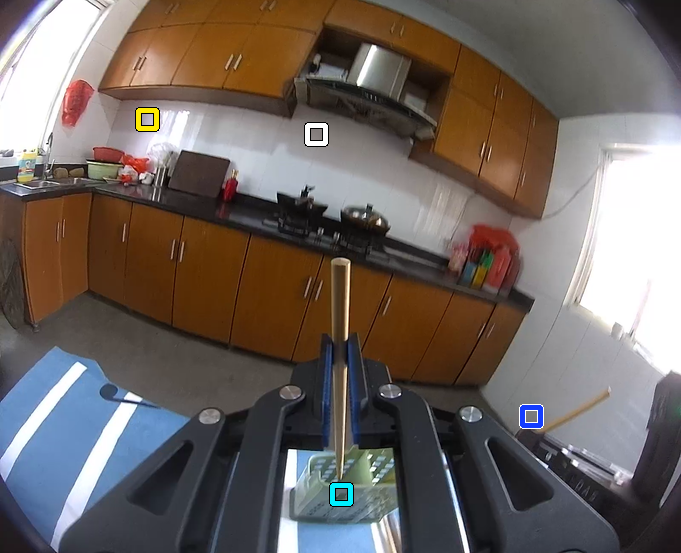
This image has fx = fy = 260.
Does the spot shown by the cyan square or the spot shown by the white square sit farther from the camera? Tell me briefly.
The spot shown by the white square is deeper.
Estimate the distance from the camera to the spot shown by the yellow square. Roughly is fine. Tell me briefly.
Depth: 1.4 meters.
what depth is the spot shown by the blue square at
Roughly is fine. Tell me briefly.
Maybe 1.2 meters.
